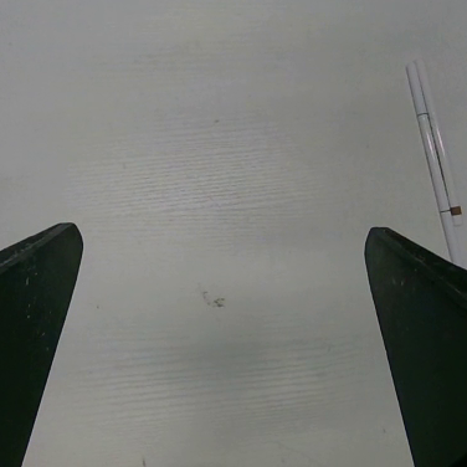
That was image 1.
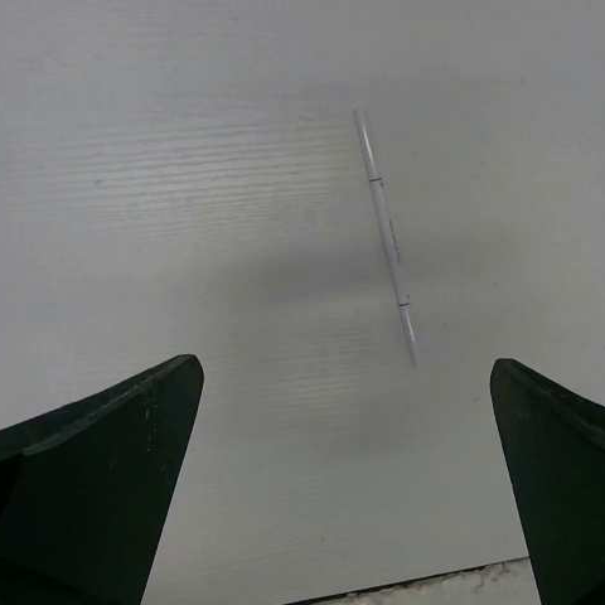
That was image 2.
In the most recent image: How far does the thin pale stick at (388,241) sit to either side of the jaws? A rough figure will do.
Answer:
Should be 2 centimeters to the right.
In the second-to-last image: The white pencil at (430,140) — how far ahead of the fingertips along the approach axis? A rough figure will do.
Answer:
Approx. 17 centimeters.
